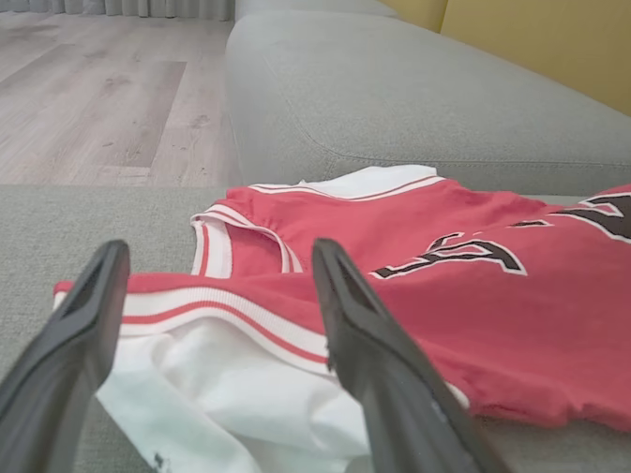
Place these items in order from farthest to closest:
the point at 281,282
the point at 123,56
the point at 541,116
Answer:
the point at 123,56 → the point at 541,116 → the point at 281,282

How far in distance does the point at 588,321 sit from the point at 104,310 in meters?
0.23

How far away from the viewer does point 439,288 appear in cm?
21.7

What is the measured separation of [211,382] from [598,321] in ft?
0.59

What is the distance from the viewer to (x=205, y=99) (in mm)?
1652

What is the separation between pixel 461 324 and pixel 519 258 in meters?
0.04

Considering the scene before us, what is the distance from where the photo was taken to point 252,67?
943 mm

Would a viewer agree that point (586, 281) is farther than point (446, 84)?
No

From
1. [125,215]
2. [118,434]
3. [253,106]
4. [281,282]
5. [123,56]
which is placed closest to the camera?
[118,434]

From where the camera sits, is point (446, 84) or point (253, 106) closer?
point (446, 84)

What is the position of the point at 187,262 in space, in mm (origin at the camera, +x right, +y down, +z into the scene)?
(-74, 16, 261)

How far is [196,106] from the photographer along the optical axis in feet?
5.21

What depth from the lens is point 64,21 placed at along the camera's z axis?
2.68m

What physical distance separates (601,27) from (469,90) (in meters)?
0.40

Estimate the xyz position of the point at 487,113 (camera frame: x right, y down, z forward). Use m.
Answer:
(0.222, -0.163, 0.653)

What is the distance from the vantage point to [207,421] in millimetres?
148

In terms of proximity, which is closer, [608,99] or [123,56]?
[608,99]

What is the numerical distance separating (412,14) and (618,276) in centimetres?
164.1

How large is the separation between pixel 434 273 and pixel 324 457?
96mm

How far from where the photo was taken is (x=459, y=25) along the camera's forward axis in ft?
4.64

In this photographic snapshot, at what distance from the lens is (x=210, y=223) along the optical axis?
0.30 meters

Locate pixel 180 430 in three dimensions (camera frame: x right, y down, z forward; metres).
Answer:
(-0.043, 0.063, 0.145)

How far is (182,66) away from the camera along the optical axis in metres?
2.01
